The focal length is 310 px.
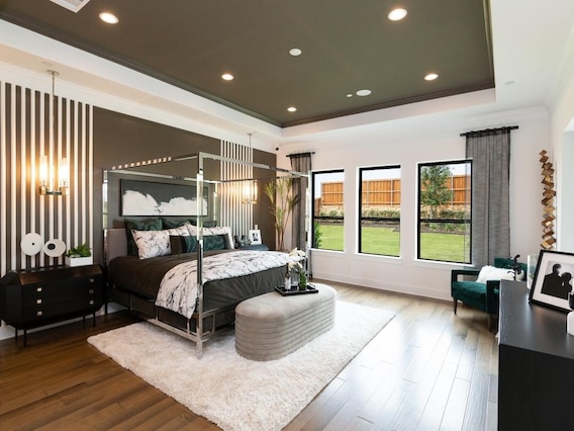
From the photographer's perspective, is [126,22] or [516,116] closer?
[126,22]

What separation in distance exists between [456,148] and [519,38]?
2.78 m

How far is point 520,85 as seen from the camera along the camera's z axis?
3.69 meters

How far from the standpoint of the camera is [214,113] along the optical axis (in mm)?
5032

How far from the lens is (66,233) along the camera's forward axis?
3.96 metres

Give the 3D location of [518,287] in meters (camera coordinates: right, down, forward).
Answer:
(1.83, 0.57, 2.51)

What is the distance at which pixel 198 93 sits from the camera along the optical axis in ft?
15.5

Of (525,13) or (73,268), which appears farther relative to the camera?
(73,268)

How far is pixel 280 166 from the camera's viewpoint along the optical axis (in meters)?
7.34

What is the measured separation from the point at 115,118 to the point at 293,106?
2.77 m

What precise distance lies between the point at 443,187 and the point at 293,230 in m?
3.07

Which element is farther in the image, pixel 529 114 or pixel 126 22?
pixel 529 114

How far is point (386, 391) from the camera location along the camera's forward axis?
2.62 m

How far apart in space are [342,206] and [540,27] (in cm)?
441

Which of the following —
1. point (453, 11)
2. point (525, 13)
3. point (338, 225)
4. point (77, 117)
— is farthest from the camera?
point (338, 225)

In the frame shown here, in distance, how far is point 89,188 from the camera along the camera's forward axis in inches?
166

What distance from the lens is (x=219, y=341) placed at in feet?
11.3

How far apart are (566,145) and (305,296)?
3.20 m

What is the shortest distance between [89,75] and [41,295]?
8.26ft

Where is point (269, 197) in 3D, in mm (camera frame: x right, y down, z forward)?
(-405, -404, 7122)

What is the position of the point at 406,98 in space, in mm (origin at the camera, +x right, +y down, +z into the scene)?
(1877, -1832, 4952)

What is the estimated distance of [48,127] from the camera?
3.77m

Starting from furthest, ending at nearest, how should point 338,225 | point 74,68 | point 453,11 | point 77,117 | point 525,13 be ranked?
point 338,225
point 77,117
point 74,68
point 453,11
point 525,13
